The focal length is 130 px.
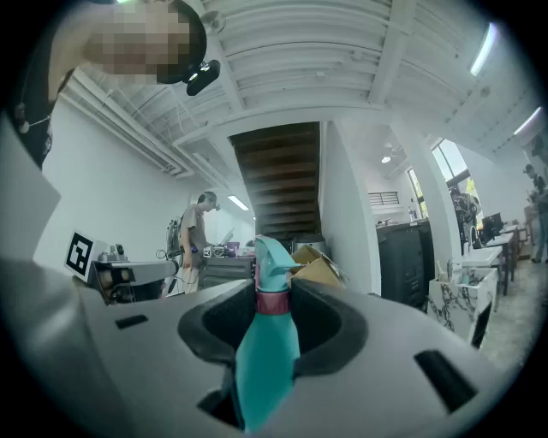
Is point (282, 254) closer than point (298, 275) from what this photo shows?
Yes

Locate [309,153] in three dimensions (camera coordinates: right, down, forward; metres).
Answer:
(0.525, -0.944, 1.763)

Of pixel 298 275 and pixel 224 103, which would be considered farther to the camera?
pixel 224 103

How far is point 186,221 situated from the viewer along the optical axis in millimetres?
1078

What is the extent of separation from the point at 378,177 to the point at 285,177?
6651 mm

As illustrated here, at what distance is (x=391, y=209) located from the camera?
18.045 feet

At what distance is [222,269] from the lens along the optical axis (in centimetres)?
100.0

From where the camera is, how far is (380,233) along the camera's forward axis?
3.356ft

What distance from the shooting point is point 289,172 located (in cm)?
196.2

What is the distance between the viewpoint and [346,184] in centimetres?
129.3

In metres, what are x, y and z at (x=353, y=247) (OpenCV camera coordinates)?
(0.840, 0.324, 1.229)

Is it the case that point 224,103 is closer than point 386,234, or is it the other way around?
point 386,234

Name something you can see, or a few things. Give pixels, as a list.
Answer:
- teal spray bottle (267,343)

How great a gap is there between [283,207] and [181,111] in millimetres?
2262

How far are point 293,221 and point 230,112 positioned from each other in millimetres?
2149

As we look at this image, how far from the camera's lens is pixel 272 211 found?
99.92 inches

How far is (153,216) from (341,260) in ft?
9.373

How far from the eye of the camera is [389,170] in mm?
5185
